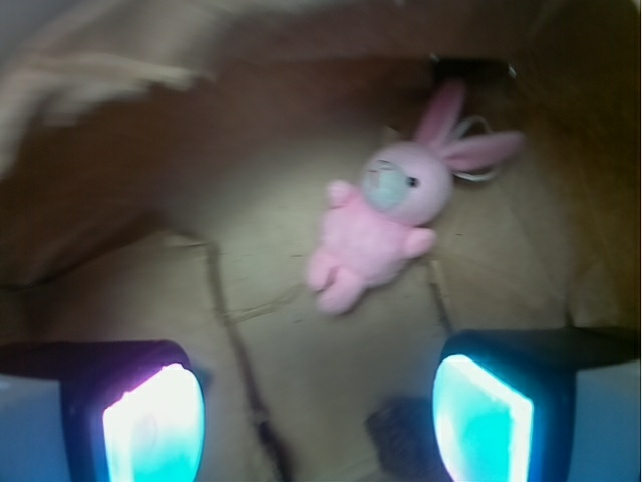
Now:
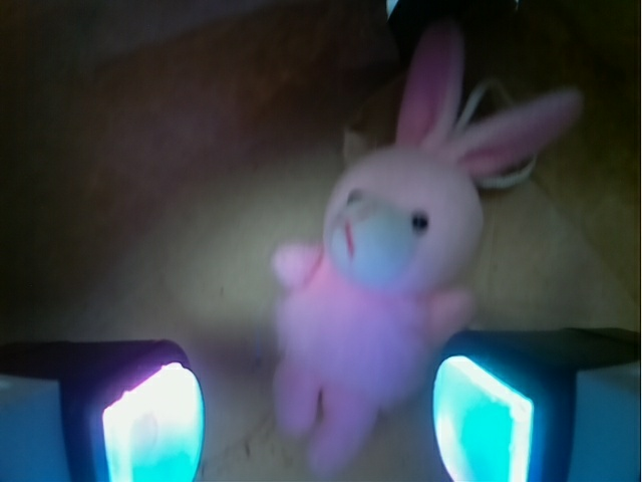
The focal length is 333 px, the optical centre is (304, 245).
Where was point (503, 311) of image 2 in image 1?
[457, 259]
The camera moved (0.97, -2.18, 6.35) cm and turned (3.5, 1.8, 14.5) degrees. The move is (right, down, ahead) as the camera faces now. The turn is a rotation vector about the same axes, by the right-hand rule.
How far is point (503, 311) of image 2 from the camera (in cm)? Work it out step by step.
Match in image 1: (457, 259)
Lens distortion: small
Without the rotation = (457, 259) rotated by (-3.5, -1.8, -14.5) degrees = (446, 242)
Parallax in y = 242 - 311 = -69 px
Pixels from centre = 242 - 245 = -3 px
Depth = (focal length * move down - pixels from centre * move ahead) / parallax = (333 * (-2.18) - (-3) * 6.35) / (-69) = (-725.94 - (-19.05)) / (-69) = -706.89 / (-69) = 10.2 cm
